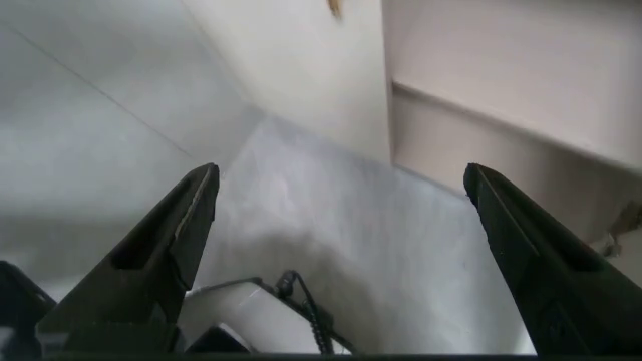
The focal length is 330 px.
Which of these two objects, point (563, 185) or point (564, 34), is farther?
point (563, 185)

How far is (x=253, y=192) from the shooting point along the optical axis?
0.93 m

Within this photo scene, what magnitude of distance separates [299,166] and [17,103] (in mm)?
593

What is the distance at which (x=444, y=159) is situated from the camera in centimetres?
71.8

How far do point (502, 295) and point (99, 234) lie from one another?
0.86 m

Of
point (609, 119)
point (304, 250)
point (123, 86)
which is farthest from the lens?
point (304, 250)

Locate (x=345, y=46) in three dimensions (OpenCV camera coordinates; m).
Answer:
(0.029, -0.156, 0.387)

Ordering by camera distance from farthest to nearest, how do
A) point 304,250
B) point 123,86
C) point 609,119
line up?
point 304,250
point 123,86
point 609,119

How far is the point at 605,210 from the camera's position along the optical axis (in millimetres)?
608

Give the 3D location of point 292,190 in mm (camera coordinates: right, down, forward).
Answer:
(-79, 29, 909)

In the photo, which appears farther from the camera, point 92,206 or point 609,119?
point 92,206

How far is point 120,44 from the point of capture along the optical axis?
54.3 cm

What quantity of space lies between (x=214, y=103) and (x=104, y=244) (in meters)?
0.39

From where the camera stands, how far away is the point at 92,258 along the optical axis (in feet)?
2.27

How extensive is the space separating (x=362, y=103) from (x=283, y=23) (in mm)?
154

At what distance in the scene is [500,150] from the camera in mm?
691

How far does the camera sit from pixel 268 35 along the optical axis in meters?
0.47

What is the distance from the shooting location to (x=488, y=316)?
2.314ft

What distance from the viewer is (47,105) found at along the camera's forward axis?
0.50 metres

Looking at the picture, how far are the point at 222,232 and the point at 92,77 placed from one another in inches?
20.08

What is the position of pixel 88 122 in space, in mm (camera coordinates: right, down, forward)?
(-396, -97, 557)

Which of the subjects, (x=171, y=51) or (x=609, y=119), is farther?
(x=171, y=51)

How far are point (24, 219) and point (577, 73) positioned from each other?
875mm
